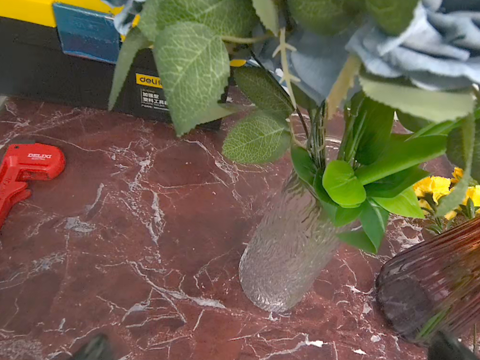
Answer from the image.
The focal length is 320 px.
Measured from the fingertips, the amber ribbed vase near (x=453, y=277) is 30 centimetres away.
In the pointing direction, the distance still to close between the jaws and the red wrench near (x=34, y=161) is 27 centimetres.
Laterally, the red wrench near (x=34, y=161) lies away from the gripper tips by 27 centimetres left.
